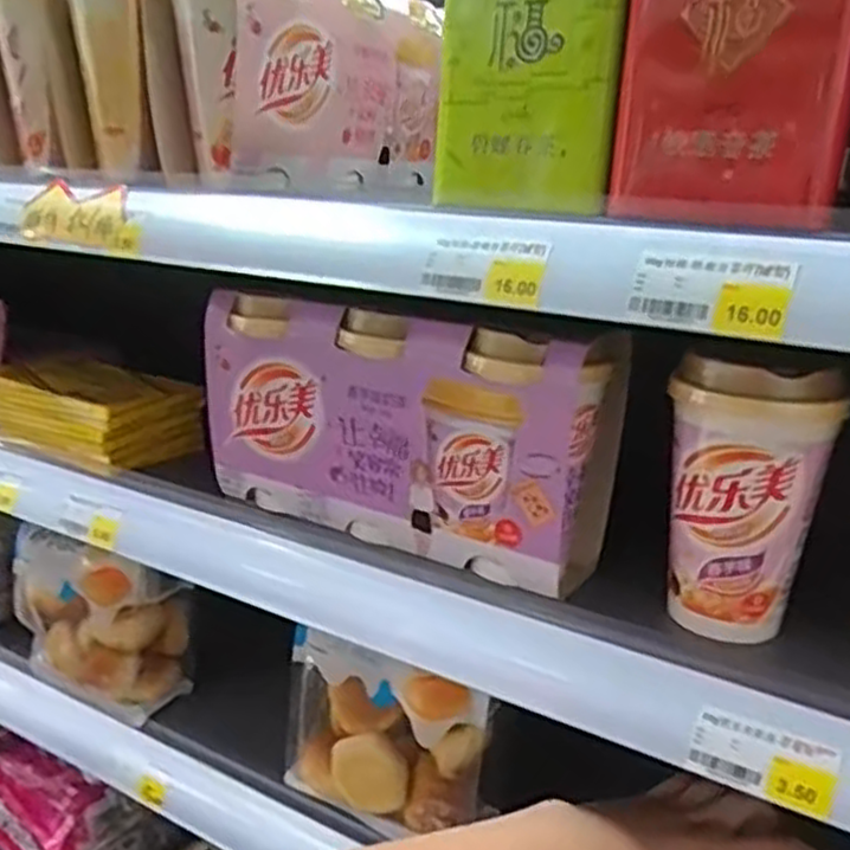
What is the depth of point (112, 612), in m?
0.658
